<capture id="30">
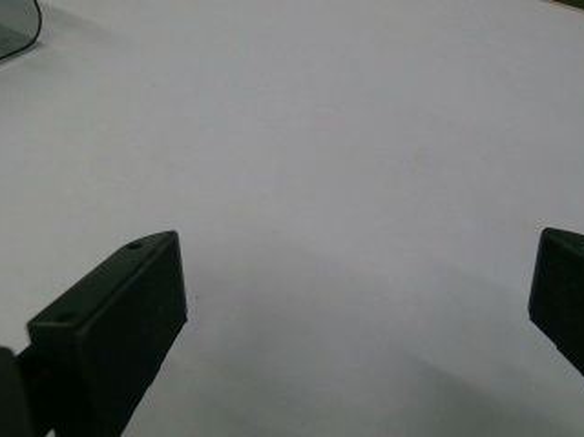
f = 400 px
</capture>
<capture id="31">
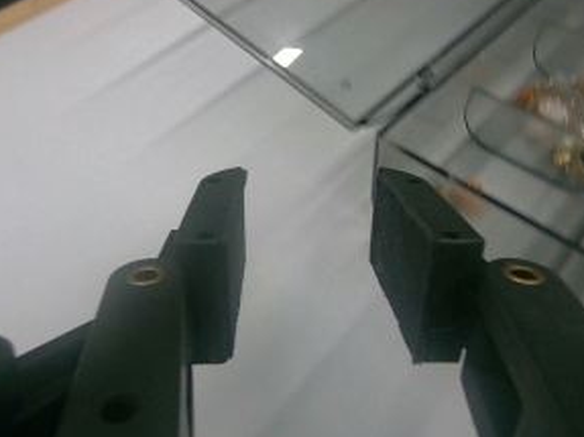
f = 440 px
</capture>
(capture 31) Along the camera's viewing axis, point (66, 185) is 19.2 centimeters out.
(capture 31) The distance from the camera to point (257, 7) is 26.7 centimeters.
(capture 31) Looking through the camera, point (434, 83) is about 14.6 centimeters away.
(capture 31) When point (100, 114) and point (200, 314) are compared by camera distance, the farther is point (100, 114).
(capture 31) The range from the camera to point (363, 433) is 12.8 centimeters.
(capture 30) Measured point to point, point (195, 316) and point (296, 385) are 3.6 centimeters apart.
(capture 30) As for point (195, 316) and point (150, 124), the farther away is point (150, 124).
